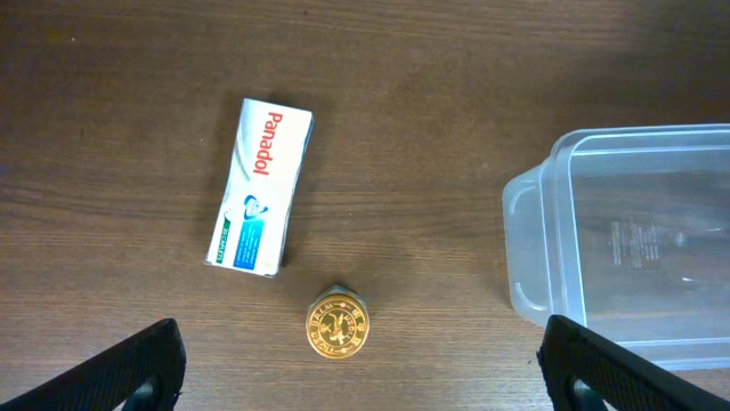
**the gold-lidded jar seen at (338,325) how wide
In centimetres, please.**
4.2 centimetres

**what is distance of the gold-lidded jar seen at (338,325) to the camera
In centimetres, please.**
About 23.0 centimetres.

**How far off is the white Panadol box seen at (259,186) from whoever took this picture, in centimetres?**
25.8 centimetres or so.

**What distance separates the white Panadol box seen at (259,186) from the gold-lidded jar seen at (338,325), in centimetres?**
About 10.8 centimetres apart.

